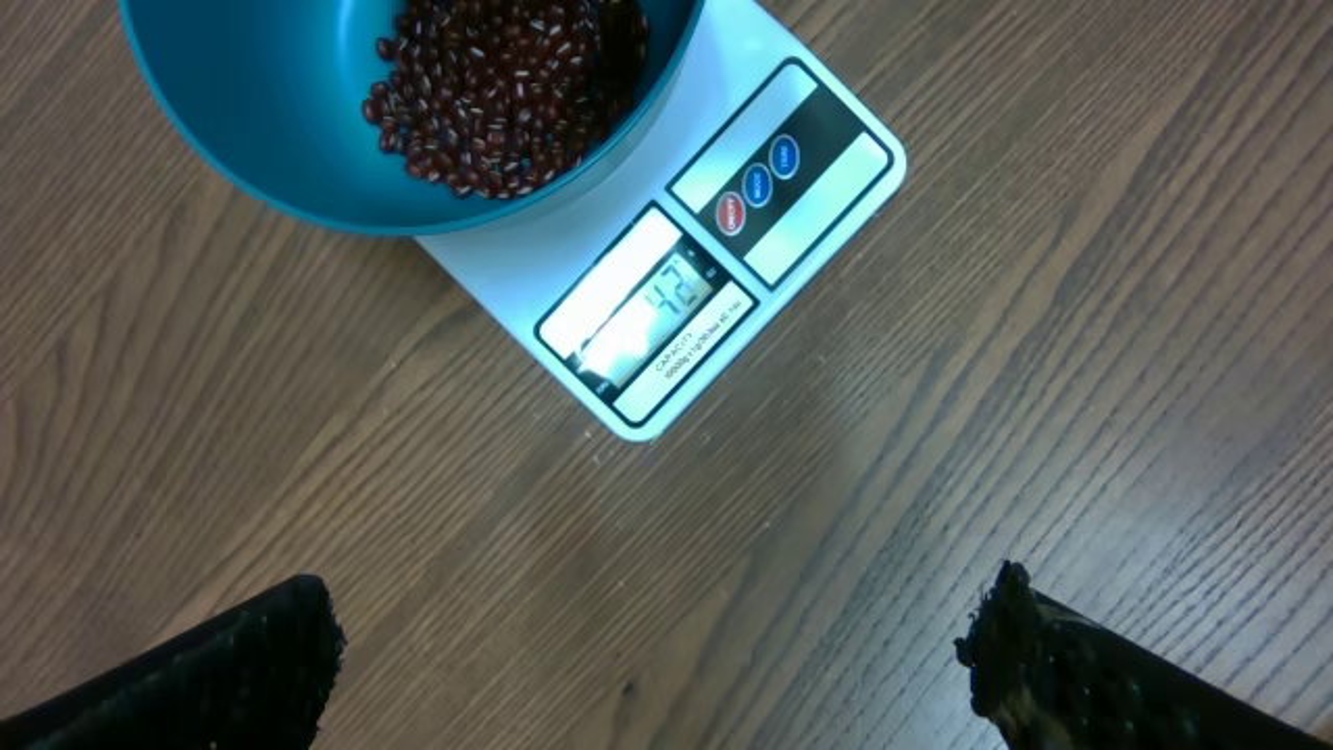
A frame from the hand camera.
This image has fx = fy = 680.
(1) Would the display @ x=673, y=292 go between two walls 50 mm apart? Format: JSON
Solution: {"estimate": true}
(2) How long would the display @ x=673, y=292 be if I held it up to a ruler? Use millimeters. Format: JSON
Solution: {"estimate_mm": 53}
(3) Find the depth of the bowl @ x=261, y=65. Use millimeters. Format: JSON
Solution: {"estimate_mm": 223}
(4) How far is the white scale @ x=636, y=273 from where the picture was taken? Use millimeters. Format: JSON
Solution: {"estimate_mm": 254}
